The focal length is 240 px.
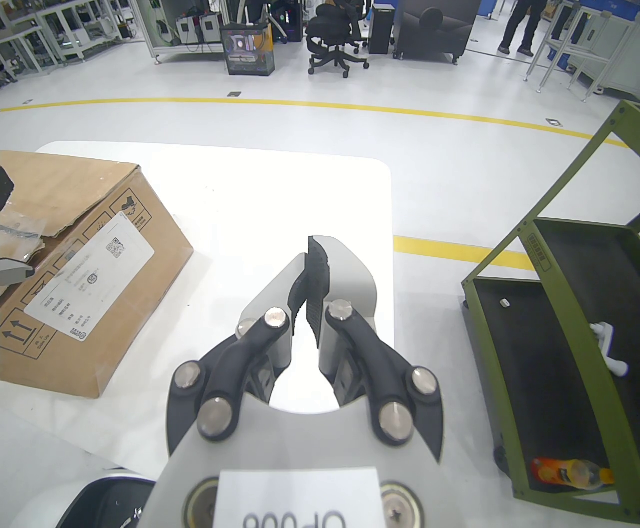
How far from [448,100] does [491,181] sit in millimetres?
1208

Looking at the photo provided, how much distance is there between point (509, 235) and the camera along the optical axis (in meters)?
0.693

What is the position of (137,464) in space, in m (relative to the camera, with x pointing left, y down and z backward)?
(0.184, 0.226, -0.239)

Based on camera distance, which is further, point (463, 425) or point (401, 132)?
point (401, 132)

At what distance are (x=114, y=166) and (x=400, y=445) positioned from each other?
0.370m

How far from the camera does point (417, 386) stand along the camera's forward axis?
7.0 centimetres

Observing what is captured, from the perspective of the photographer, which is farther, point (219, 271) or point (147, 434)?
point (219, 271)

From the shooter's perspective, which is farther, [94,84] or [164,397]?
[94,84]

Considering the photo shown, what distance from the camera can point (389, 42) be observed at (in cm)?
281.9

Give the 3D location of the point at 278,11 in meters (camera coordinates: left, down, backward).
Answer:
(0.392, -3.139, -2.918)

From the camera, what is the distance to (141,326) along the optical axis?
33.0 cm

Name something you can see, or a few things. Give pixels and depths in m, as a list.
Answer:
- white label (86,286): 0.249 m

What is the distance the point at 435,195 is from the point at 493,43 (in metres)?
4.058

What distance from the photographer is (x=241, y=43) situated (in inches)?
91.97

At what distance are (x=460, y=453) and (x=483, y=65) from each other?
4004 millimetres

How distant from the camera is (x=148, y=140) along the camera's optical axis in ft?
5.931

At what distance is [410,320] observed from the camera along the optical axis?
3.107 ft

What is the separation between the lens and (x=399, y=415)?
60 mm
